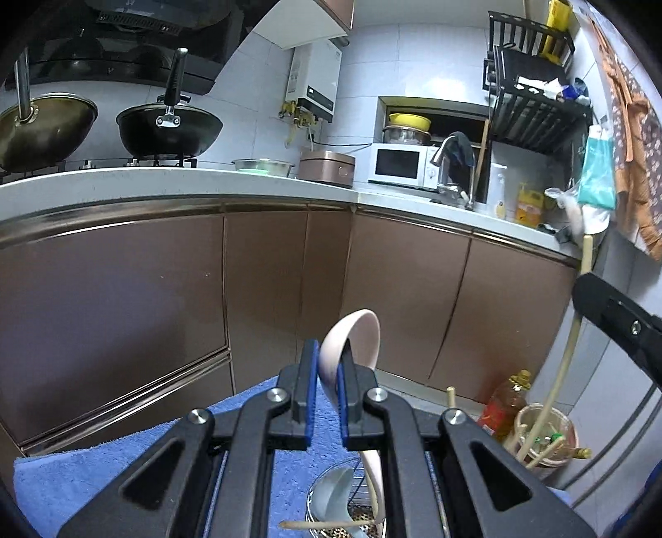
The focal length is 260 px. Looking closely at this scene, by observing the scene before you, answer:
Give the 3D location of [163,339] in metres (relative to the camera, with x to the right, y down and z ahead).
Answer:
(-0.297, 0.112, 0.382)

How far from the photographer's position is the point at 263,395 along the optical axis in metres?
0.081

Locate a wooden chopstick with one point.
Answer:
[323, 524]

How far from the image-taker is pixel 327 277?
89.1cm

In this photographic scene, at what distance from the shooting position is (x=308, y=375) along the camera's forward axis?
0.317ft

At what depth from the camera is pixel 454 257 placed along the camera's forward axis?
0.793 m

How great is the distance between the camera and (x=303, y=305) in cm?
79.9

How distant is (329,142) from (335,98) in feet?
1.002

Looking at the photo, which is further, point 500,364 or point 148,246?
point 500,364

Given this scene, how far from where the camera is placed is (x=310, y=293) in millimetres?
821

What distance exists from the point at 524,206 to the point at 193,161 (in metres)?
1.425

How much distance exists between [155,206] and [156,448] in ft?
1.232

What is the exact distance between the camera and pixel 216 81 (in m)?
0.773

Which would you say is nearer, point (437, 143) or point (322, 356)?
point (322, 356)

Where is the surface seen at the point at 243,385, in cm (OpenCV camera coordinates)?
(-22.8, 28.9, 61.9)

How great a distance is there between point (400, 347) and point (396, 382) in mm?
179

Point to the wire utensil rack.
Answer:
[352, 497]

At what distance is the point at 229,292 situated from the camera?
20.08 inches

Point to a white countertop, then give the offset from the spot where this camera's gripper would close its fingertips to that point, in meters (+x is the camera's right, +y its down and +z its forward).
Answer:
(207, 182), offset (-0.205, -0.199, 0.247)

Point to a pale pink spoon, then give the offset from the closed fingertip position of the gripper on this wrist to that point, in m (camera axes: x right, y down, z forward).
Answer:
(352, 335), offset (0.013, -0.007, -0.009)

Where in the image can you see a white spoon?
(331, 493)

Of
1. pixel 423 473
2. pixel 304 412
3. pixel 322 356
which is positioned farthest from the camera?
pixel 322 356
